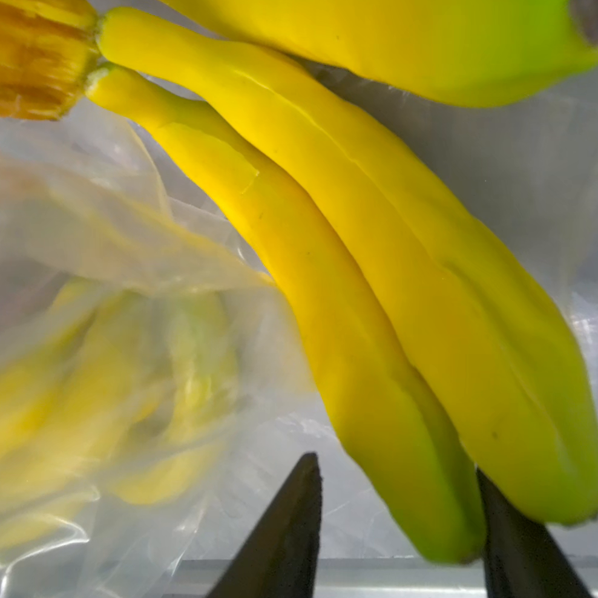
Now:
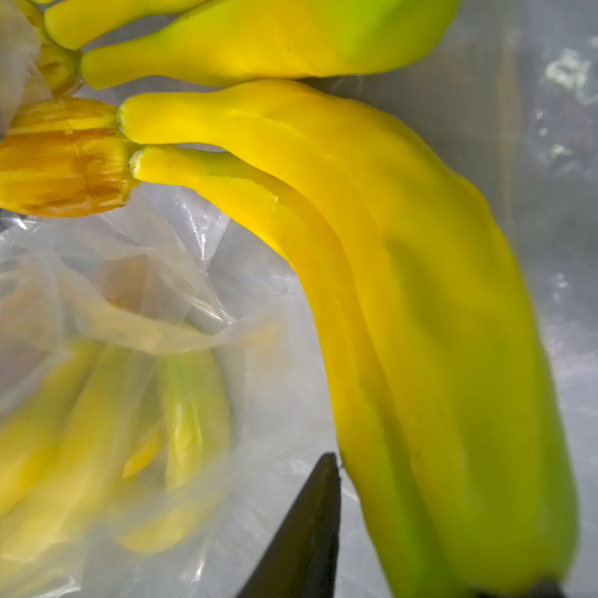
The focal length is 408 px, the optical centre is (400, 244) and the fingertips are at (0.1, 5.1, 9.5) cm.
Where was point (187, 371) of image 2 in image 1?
[196, 321]
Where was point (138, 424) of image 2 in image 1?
[147, 376]
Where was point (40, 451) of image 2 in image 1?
[42, 401]
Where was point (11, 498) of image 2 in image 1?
[8, 445]
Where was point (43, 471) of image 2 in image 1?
[44, 420]
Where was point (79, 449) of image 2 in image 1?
[88, 400]
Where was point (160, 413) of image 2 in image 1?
[167, 364]
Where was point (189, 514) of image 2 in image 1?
[190, 468]
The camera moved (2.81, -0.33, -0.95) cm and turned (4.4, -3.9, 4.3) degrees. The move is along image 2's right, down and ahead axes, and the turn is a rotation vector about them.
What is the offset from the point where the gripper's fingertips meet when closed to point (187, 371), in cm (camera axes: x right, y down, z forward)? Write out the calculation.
In image 1: (196, 321)
Lens distortion: small
Corrected for the turn = (196, 321) rotated by (-4.4, 3.9, -4.3) degrees = (234, 365)
Parallax in x = 234 - 187 = 47 px
Pixels from centre = 234 - 400 = -166 px
Depth = (focal length × move right - pixels from centre × move ahead) / parallax = (408 × 2.81 - (-166) × (-0.95)) / 47 = (1146.48 - 157.7) / 47 = 988.78 / 47 = 21.0 cm
Right of the camera ≈ -10.9 cm
Down from the camera ≈ 6.2 cm
Offset = (right, down, depth) - fingertips = (-10.9, 6.2, 21.0) - (0.1, 5.1, 9.5) = (-11.0, 1.1, 11.5) cm
Between the fingers? no
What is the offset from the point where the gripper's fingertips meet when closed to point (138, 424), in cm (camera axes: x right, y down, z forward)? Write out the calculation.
In image 1: (147, 376)
Lens distortion: small
Corrected for the turn = (147, 376) rotated by (-4.4, 3.9, -4.3) degrees = (189, 423)
Parallax in x = 189 - 138 = 51 px
Pixels from centre = 189 - 400 = -211 px
Depth = (focal length × move right - pixels from centre × move ahead) / parallax = (408 × 2.81 - (-211) × (-0.95)) / 51 = (1146.48 - 200.45) / 51 = 946.03 / 51 = 18.5 cm
Right of the camera ≈ -11.9 cm
Down from the camera ≈ 7.7 cm
Offset = (right, down, depth) - fingertips = (-11.9, 7.7, 18.5) - (0.1, 5.1, 9.5) = (-12.0, 2.6, 9.0) cm
Between the fingers? no
